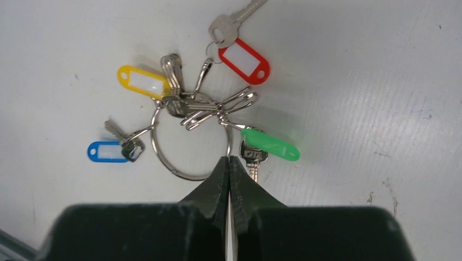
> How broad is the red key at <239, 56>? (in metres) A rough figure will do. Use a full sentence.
The red key at <239, 56> measures 0.02 m across.
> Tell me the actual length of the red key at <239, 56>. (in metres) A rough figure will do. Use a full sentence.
Along its longest axis, the red key at <239, 56> measures 0.04 m.
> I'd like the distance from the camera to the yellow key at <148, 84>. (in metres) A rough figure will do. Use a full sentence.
The camera's distance to the yellow key at <148, 84> comes out to 0.21 m.
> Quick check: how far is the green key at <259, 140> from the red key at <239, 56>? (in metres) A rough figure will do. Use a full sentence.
A straight line from the green key at <259, 140> to the red key at <239, 56> would be 0.07 m long.
